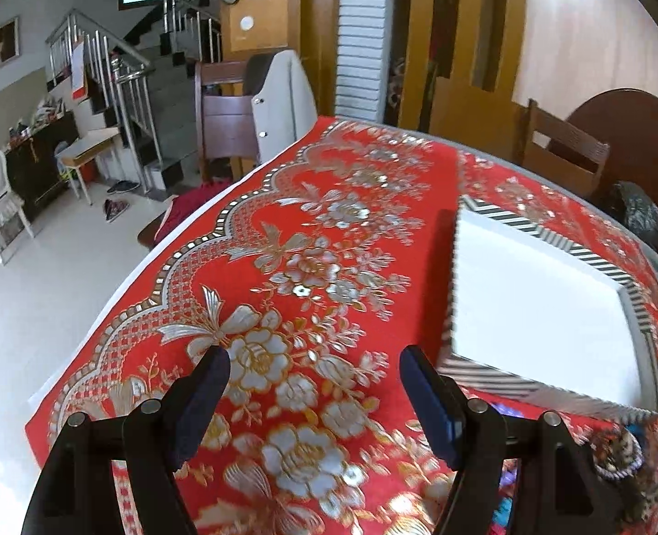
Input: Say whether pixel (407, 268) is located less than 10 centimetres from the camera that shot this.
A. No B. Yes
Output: A
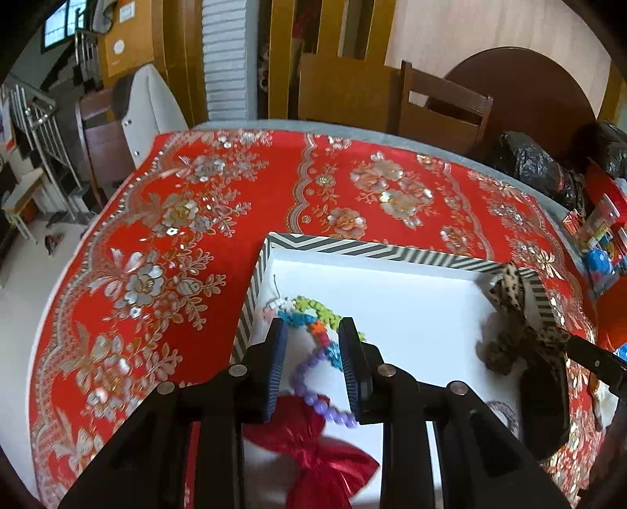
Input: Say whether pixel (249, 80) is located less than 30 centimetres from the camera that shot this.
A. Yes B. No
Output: B
